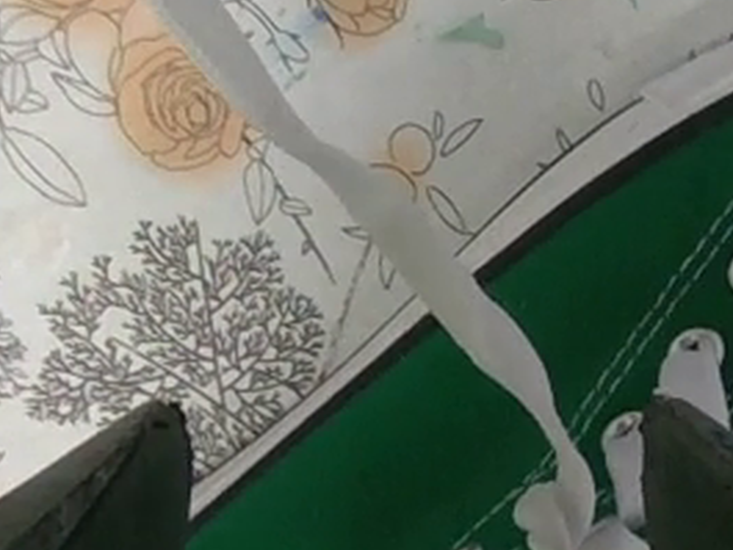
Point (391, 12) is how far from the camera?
Approximately 230 millimetres

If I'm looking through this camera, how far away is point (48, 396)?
Approximately 241 millimetres

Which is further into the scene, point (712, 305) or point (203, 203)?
Point (203, 203)

